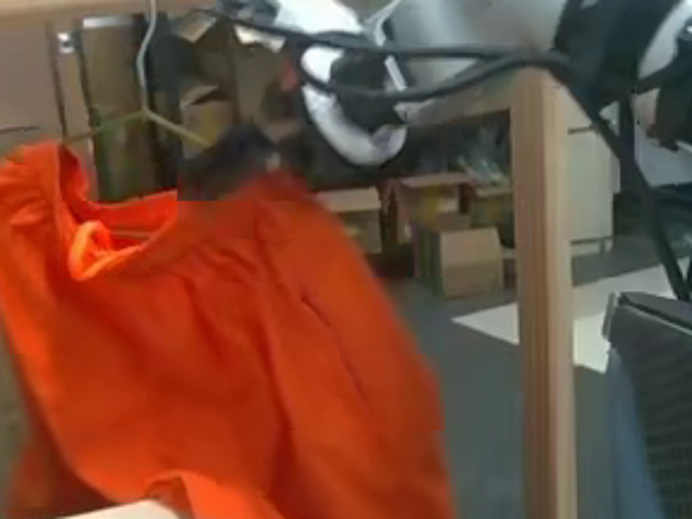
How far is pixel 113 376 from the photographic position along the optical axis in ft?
1.872

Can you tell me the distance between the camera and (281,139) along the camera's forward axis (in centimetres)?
48.0

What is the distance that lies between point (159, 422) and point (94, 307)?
8.0cm

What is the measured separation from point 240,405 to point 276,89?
0.645ft

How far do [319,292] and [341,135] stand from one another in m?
0.121

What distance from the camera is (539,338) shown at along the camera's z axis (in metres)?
0.643

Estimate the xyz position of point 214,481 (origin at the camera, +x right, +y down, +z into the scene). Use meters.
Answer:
(-0.075, 0.125, 0.534)

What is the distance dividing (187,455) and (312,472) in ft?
0.257

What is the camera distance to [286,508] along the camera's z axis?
559 mm

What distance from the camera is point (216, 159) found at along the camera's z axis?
1.681ft

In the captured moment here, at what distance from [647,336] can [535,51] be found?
30.2 centimetres

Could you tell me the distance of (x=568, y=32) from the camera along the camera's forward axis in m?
0.370

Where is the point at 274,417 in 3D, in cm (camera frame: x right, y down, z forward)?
(-4.3, 9.1, 55.2)

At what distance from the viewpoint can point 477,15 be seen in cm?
40.9

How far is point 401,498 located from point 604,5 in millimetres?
311

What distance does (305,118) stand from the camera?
0.453 meters

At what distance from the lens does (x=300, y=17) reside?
447 mm

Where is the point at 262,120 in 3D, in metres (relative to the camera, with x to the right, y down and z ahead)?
(-0.043, -0.070, 0.480)

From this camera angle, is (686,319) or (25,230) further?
(25,230)
